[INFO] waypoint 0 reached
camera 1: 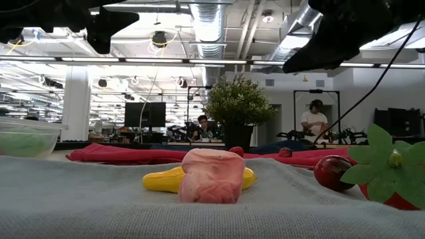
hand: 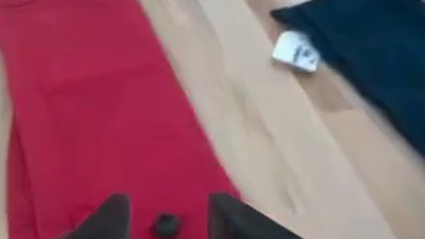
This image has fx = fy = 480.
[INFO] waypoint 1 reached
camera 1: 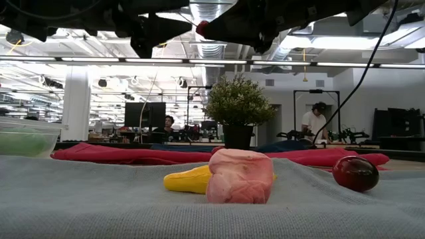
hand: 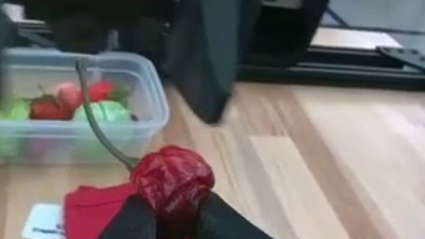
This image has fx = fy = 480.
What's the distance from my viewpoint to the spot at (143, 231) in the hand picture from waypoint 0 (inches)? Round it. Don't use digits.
Ten inches.
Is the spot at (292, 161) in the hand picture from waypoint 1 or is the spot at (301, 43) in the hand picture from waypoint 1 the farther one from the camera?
The spot at (292, 161) in the hand picture from waypoint 1.
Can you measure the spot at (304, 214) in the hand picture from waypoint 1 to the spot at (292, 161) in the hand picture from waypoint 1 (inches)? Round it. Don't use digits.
Three inches.
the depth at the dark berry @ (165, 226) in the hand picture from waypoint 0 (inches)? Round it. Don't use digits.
Ten inches.
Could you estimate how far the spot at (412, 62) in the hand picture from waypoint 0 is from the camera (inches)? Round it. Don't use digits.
Sixteen inches.
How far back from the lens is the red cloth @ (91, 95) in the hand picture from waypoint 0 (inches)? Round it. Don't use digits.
Twelve inches.
